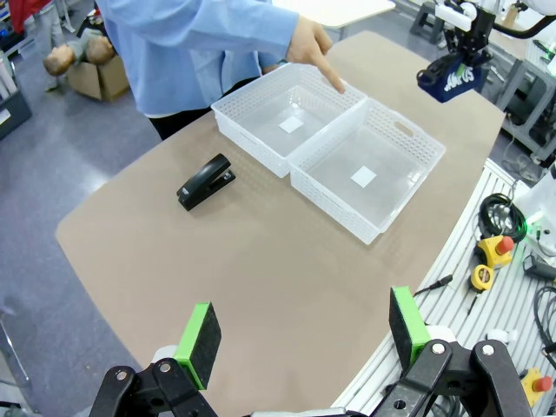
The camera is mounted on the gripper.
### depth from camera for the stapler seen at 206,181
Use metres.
0.561 metres

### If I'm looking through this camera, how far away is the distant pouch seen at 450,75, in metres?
0.548 metres

